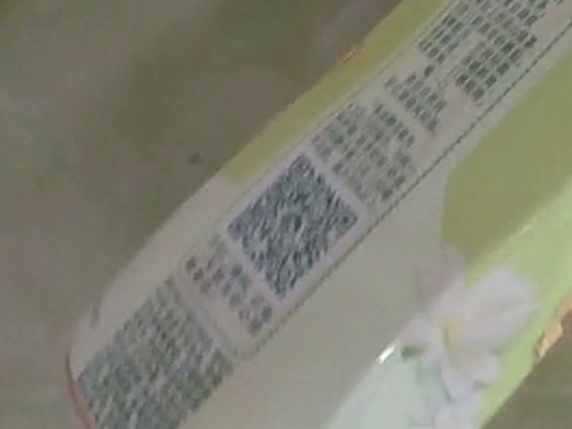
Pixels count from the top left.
### Give me the direct distance from the green-yellow bottle at (547, 150) to the point at (369, 282). (Unit: mm) Just the number.
31

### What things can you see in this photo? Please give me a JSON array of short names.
["white and yellow-green container", "printed text panel", "QR code", "pale flower picture", "dull grey-brown background surface"]

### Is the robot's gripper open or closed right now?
Can't tell, no gripper visible

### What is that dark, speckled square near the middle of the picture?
a QR code

